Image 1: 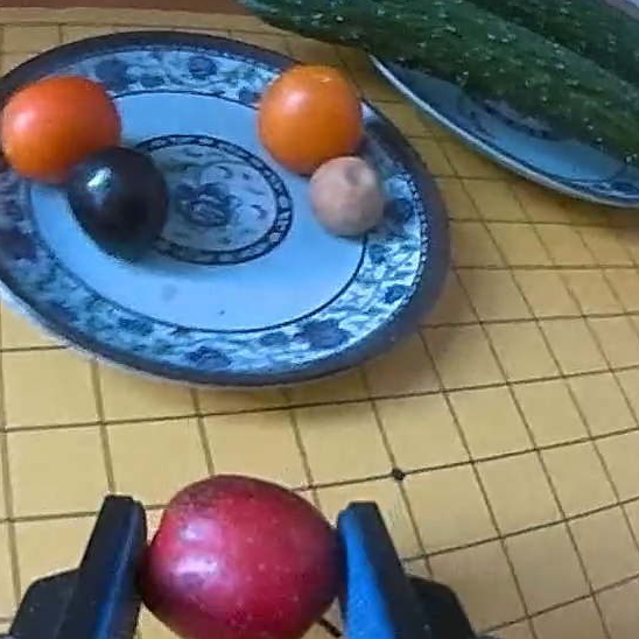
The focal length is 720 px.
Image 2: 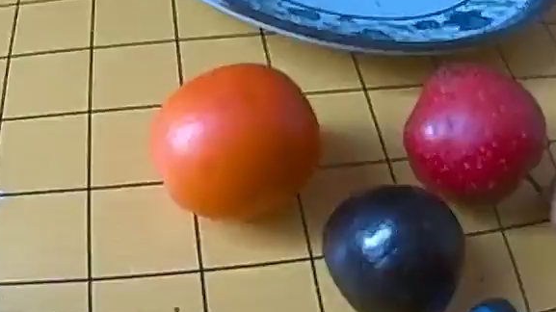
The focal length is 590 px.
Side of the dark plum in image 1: left.
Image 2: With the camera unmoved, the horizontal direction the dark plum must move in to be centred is left.
